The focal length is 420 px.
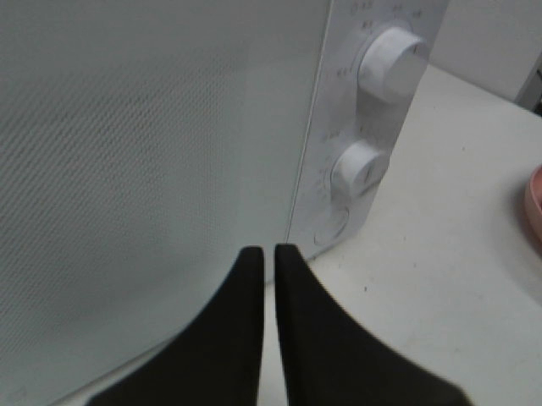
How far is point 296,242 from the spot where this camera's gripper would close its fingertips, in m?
0.18

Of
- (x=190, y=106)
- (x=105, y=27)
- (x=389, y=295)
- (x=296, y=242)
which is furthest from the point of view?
(x=389, y=295)

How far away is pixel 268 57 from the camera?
0.19 metres

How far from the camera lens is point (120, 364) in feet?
0.84

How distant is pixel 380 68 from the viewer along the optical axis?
0.734ft

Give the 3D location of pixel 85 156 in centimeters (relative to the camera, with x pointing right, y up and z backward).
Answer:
(-6.9, 1.1, -15.9)

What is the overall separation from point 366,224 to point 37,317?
0.27m

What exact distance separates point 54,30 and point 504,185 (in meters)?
0.46

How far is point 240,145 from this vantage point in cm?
20.8

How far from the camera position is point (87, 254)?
19.1 cm

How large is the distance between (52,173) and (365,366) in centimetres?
13.5

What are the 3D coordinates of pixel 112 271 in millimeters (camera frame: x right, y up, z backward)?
(-78, -43, -208)

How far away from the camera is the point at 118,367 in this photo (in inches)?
9.99

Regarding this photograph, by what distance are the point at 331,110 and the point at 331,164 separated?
4.4 centimetres

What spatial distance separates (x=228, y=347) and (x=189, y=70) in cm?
12.1

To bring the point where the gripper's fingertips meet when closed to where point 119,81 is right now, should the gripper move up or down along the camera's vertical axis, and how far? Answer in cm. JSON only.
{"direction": "up", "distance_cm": 6.9}

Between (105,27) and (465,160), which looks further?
(465,160)

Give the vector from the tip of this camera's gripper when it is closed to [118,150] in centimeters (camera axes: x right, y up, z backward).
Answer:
(-6.0, 4.5, -4.6)

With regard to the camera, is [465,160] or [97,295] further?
[465,160]

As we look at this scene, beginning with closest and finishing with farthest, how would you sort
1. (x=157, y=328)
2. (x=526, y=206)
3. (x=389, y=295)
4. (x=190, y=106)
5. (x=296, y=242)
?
(x=190, y=106)
(x=157, y=328)
(x=296, y=242)
(x=389, y=295)
(x=526, y=206)

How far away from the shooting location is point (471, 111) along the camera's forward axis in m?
0.58

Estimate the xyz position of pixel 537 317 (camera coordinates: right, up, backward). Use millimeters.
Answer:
(211, -105, -332)

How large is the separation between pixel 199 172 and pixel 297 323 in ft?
0.43

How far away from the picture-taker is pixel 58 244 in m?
0.18

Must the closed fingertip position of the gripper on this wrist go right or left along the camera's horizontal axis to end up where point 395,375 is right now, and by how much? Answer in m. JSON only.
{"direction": "right", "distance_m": 0.018}

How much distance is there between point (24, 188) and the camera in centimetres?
15.1

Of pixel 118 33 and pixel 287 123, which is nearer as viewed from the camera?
pixel 118 33
